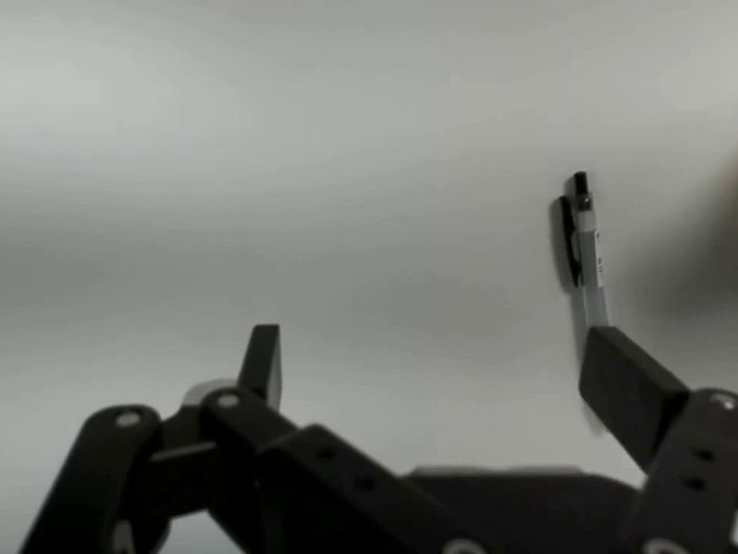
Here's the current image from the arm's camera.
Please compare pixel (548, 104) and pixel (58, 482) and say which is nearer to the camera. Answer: pixel (58, 482)
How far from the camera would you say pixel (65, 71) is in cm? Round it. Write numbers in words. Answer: thirty centimetres
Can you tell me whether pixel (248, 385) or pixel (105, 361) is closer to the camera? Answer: pixel (248, 385)
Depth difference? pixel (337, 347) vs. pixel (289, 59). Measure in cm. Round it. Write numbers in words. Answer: five centimetres
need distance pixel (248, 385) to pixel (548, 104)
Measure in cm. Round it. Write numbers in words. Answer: twenty-one centimetres
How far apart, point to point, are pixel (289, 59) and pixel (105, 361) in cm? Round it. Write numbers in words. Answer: twenty-three centimetres
